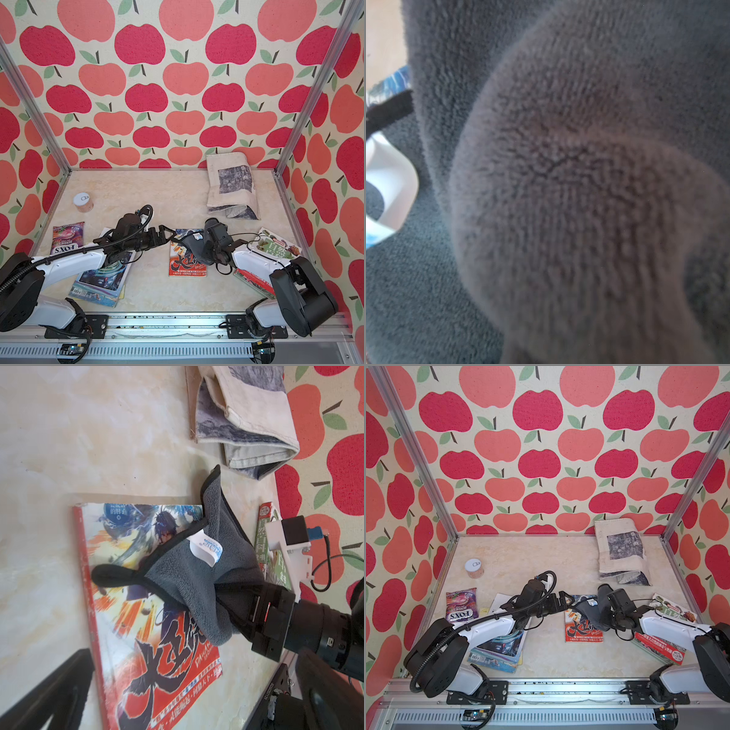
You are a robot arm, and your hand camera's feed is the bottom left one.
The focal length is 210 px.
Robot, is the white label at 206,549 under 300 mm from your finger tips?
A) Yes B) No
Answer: A
